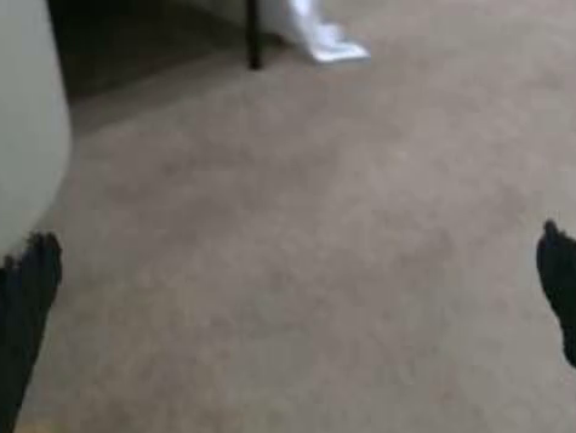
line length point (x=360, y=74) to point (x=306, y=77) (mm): 97
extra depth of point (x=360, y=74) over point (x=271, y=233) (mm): 376
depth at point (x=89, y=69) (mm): 1143
